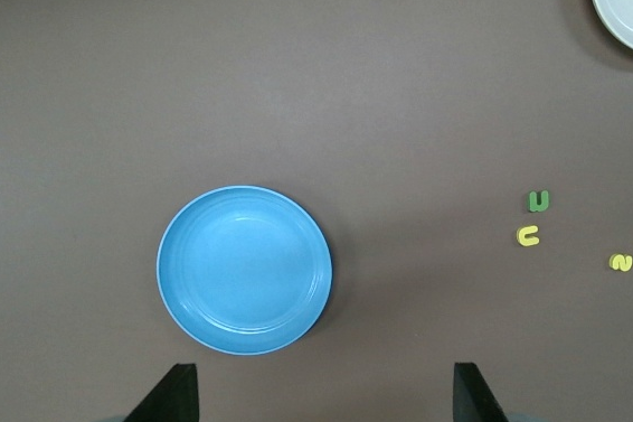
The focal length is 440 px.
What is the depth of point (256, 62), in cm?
48.8
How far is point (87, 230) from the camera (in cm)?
50.5
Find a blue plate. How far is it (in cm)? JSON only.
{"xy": [245, 259], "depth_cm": 50.8}
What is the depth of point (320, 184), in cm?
50.8
